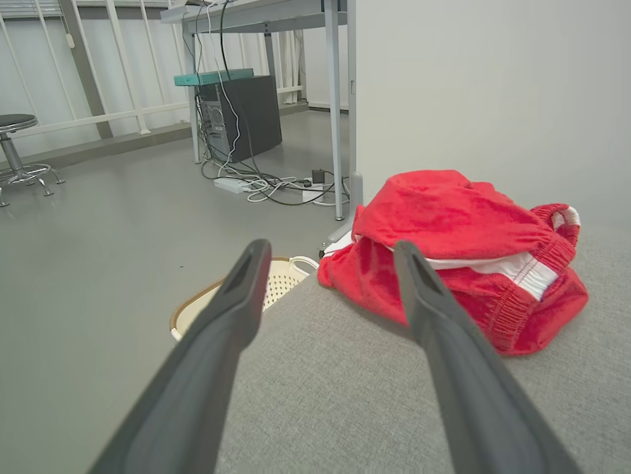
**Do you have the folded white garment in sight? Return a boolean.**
False

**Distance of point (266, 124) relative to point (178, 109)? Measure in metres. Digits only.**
1.22

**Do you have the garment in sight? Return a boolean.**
True

